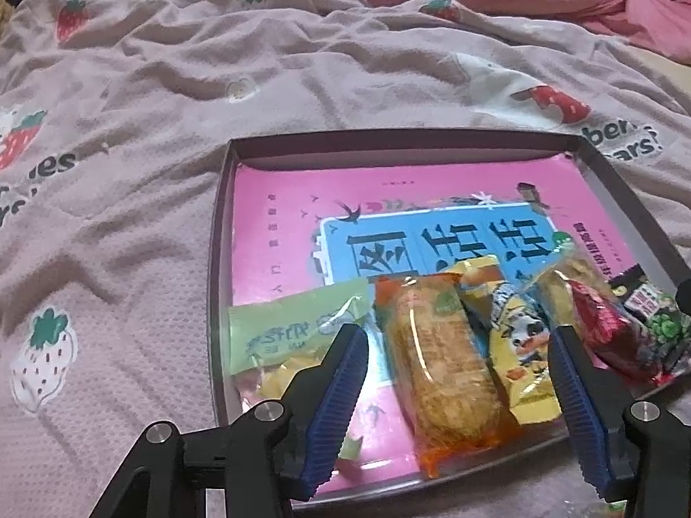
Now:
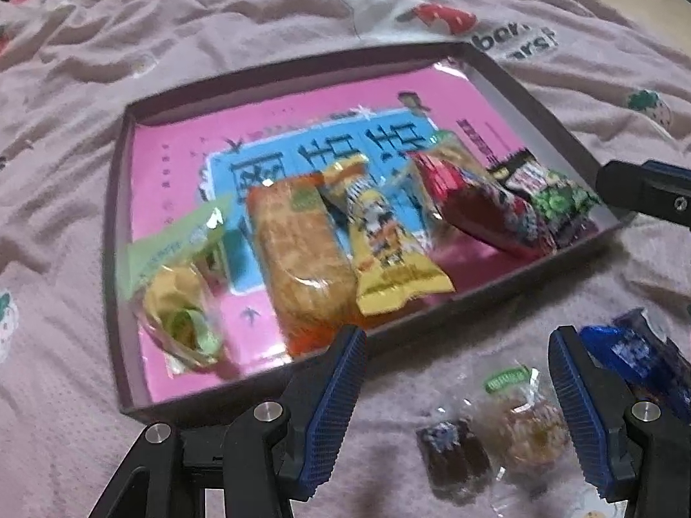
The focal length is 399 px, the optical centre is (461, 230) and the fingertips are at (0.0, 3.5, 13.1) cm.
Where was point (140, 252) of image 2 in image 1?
[248, 322]
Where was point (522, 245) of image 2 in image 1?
[639, 369]
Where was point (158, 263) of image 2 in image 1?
[276, 344]
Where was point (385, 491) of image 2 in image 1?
out of view
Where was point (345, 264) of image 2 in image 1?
[487, 378]
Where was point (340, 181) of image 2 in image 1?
[482, 284]
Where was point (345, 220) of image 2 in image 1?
[485, 324]
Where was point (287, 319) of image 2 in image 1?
[430, 431]
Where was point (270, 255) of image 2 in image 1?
[415, 363]
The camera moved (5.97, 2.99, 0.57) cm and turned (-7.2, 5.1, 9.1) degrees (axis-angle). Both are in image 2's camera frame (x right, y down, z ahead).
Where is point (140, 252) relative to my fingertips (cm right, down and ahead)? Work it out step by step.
In image 1: (248, 322)
Lens distortion: too large to triangulate
Depth by eye ≈ 16.7 cm
Right of the camera ≈ -17.7 cm
Down from the camera ≈ 1.2 cm
Offset = (right, down, depth) - fingertips = (-17.7, 1.2, 16.7) - (0.0, 3.5, 13.1) = (-17.7, -2.3, 3.6) cm
Would the fingertips close on that exact spot? no
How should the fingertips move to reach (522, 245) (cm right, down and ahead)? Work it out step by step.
In image 1: (639, 369)
Lens distortion: too large to triangulate
Depth by eye ≈ 21.3 cm
Right of the camera = (x - centre x) * depth / focal length = (522 - 461) * 21.3 / 399 = 3.3 cm
Down from the camera = (y - centre y) * depth / focal length = (245 - 230) * 21.3 / 399 = 0.8 cm
Offset = (right, down, depth) - fingertips = (3.3, 0.8, 21.3) - (0.0, 3.5, 13.1) = (3.3, -2.7, 8.2) cm
Would the fingertips close on that exact spot? no
